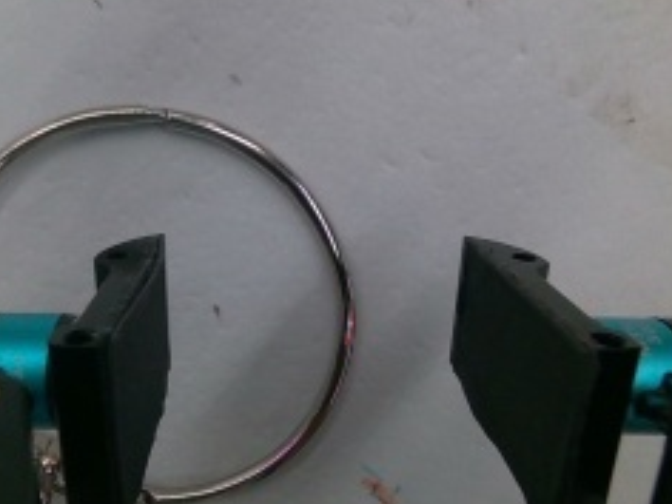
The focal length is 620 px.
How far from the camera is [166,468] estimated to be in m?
0.131

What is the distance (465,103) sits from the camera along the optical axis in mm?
124

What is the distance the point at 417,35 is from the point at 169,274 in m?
0.068

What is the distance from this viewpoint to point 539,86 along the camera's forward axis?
12.4cm

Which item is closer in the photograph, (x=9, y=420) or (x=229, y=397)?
(x=9, y=420)

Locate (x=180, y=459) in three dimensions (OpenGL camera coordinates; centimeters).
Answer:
(-3.4, -4.5, -13.1)

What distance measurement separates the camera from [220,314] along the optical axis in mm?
127

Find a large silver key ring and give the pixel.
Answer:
(345,306)

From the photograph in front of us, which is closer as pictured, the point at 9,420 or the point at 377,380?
the point at 9,420

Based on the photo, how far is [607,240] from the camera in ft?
0.424

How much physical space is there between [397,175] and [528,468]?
2.49 inches

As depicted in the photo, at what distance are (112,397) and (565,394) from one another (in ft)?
0.164

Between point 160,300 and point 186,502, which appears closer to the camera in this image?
point 160,300

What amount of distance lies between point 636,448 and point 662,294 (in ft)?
0.101

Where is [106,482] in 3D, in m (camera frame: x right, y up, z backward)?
(-0.026, -0.027, -0.068)

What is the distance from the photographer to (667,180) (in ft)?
0.421

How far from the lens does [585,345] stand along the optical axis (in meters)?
0.069

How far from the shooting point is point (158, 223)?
4.85 inches
